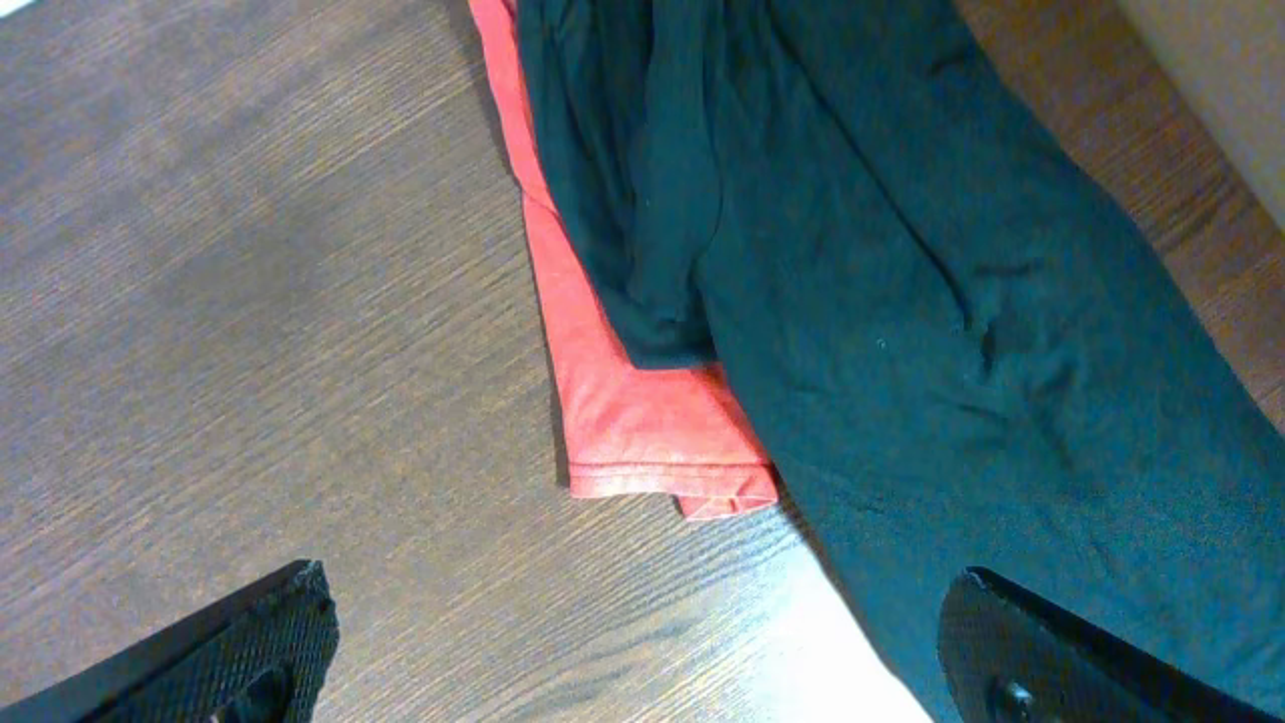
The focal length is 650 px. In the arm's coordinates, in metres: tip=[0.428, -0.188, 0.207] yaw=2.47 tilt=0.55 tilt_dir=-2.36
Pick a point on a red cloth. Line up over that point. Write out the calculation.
Red cloth: at (657, 434)
Spot straight below the gripper: (605, 488)
Error right in the image ≈ 0.024 m
Error up in the image ≈ 0.025 m
Image right, in the arm's axes = (cos(yaw), sin(yaw)) = (cos(2.47), sin(2.47)) = (-0.783, 0.622)
Image up, in the arm's axes = (-sin(yaw), cos(yaw)) = (-0.622, -0.783)
Move = error right × image right + error up × image up = 0.024 × (-0.783, 0.622) + 0.025 × (-0.622, -0.783) = (-0.034, -0.005) m
Target = tip + move = (0.428, -0.188) + (-0.034, -0.005) = (0.394, -0.193) m
Distance to move = √((-0.034)² + (-0.005)²) = 0.034 m
Lined up before moving (within 0.02 m)? 0.034 ≥ 0.02, so no
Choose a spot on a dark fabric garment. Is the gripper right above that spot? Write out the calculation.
Dark fabric garment: at (828, 201)
Spot straight below the gripper: (605, 488)
Error right in the image ≈ 0.096 m
Error up in the image ≈ 0.128 m
Image right, in the arm's axes = (cos(yaw), sin(yaw)) = (cos(2.47), sin(2.47)) = (-0.783, 0.622)
Image up, in the arm's axes = (-sin(yaw), cos(yaw)) = (-0.622, -0.783)
Move = error right × image right + error up × image up = 0.096 × (-0.783, 0.622) + 0.128 × (-0.622, -0.783) = (-0.155, -0.041) m
Target = tip + move = (0.428, -0.188) + (-0.155, -0.041) = (0.273, -0.229) m
Distance to move = √((-0.155)² + (-0.041)²) = 0.160 m
Lined up (within 0.02 m)? 0.160 ≥ 0.02, so no
